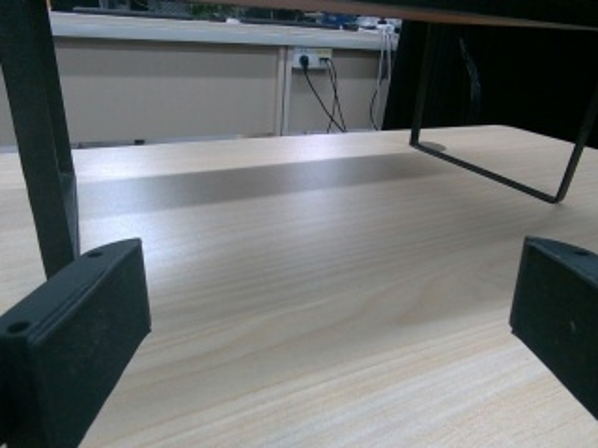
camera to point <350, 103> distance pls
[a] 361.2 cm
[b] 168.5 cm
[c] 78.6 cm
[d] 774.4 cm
b

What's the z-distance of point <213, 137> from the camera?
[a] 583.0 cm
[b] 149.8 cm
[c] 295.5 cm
b

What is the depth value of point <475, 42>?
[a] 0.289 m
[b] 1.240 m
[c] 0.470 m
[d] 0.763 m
b

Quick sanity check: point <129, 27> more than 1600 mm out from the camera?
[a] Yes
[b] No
b

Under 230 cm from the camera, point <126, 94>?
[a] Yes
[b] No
a

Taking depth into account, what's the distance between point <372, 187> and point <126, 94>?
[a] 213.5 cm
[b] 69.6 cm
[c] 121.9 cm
c

